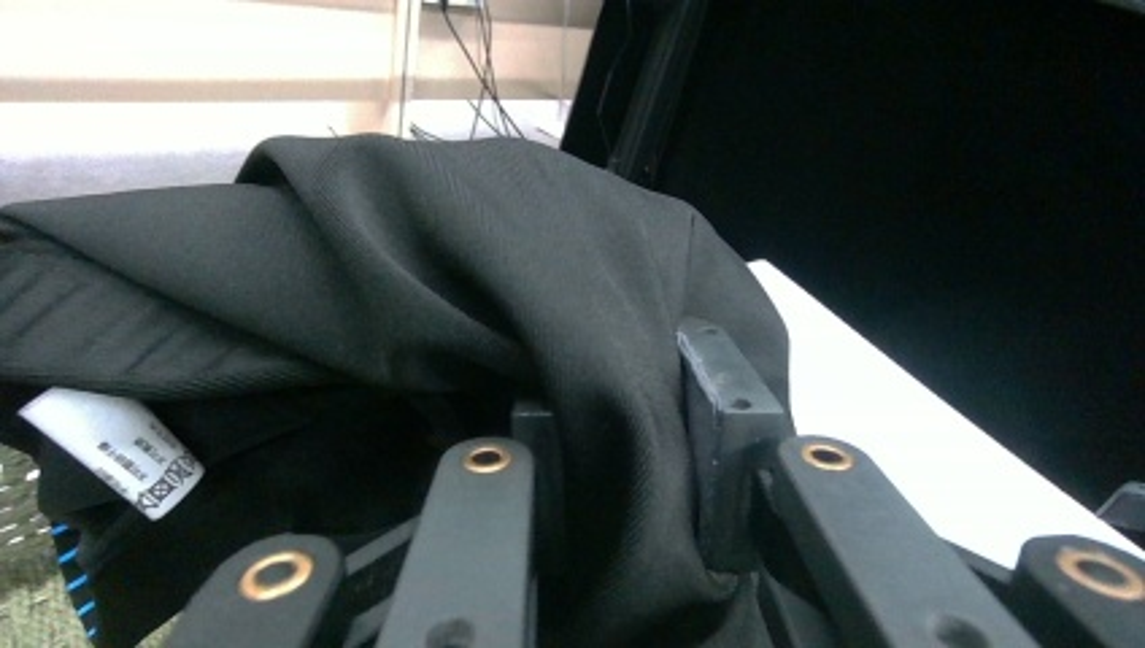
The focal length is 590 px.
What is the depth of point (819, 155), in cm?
122.6
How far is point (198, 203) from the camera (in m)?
0.099
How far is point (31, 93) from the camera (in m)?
1.226
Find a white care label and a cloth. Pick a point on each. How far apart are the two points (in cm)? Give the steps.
White care label: pixel (117, 449), depth ≈ 9.6 cm
Cloth: pixel (446, 257), depth ≈ 9.1 cm
Gap across the image ≈ 6.4 cm
Depth gap = 9.6 - 9.1 = 0.5 cm
Straight-line distance = √(gap across the image² + depth gap²) = √(6.4² + 0.5²) = 6.4 cm
